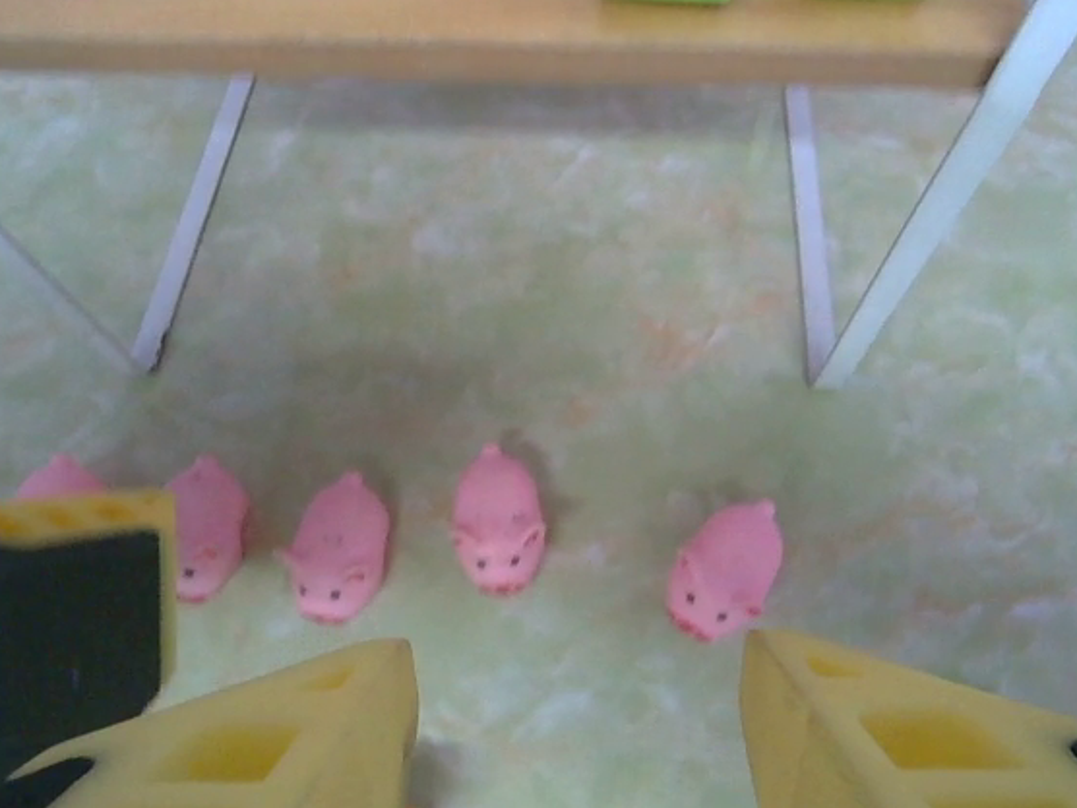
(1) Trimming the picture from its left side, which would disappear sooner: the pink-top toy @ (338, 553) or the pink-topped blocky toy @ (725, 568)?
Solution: The pink-top toy
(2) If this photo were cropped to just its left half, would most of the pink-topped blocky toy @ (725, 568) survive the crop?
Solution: No
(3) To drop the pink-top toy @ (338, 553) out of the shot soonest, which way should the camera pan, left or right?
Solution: Right
